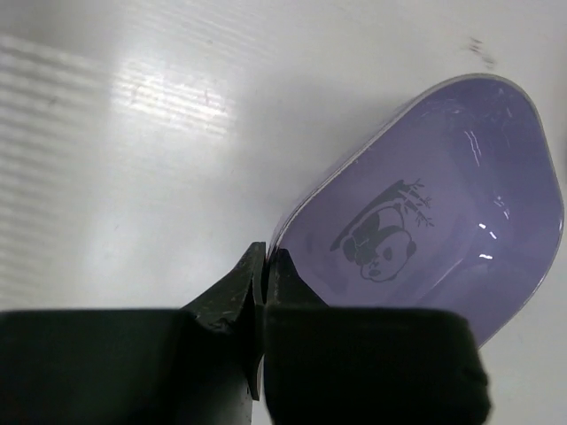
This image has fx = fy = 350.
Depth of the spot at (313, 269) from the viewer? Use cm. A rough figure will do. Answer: I'd say 17 cm.
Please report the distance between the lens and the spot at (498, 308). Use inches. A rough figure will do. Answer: Depth: 7 in.
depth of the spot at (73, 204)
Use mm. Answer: Roughly 231 mm from the viewpoint.
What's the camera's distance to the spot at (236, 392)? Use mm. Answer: 68 mm from the camera.
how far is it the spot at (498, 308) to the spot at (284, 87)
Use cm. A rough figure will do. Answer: That's roughly 18 cm.
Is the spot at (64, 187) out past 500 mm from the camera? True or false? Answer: false
